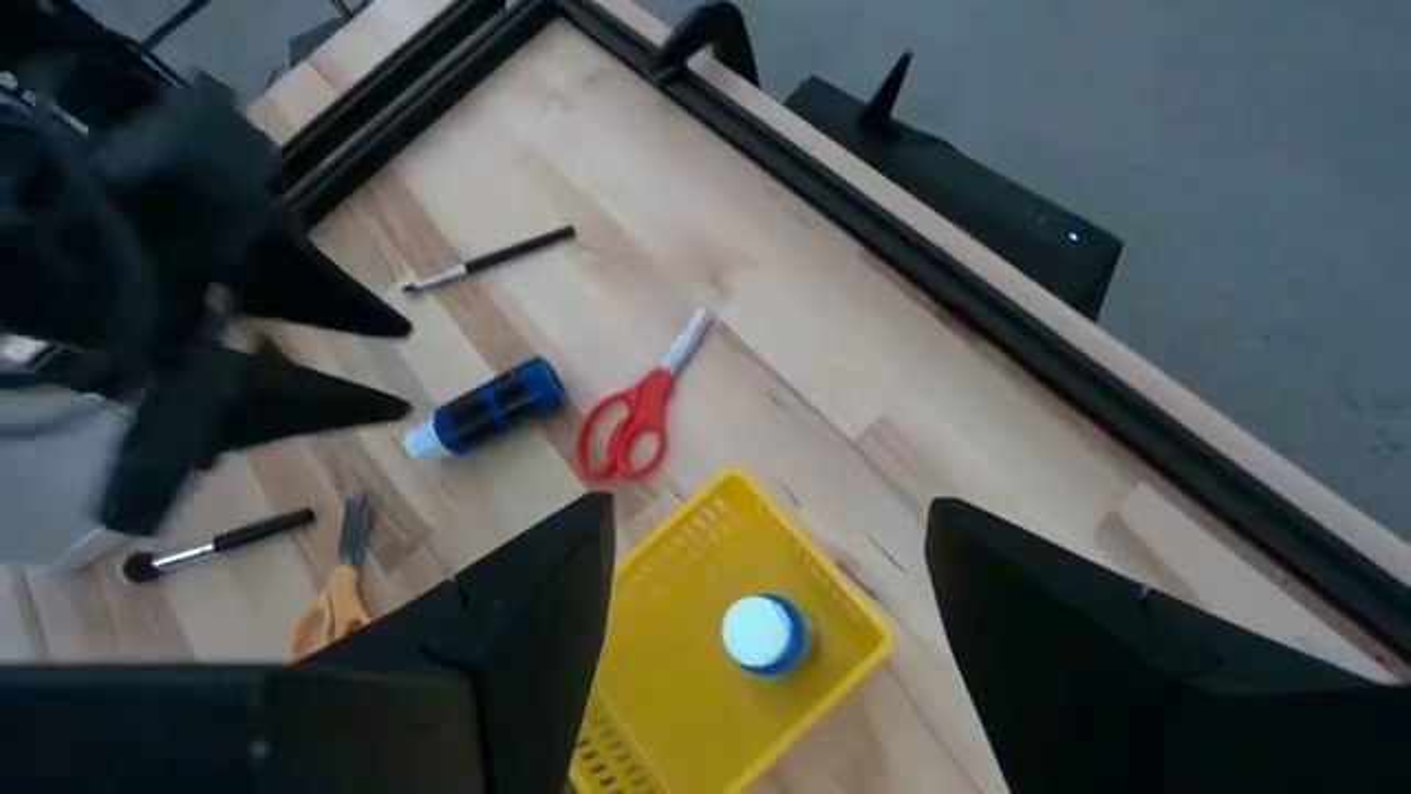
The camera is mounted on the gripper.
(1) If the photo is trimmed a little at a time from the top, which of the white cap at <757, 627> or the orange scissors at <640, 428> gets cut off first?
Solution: The orange scissors
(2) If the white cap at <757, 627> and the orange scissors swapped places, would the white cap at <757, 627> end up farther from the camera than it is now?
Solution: Yes
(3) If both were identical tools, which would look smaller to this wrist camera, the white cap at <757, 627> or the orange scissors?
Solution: The orange scissors
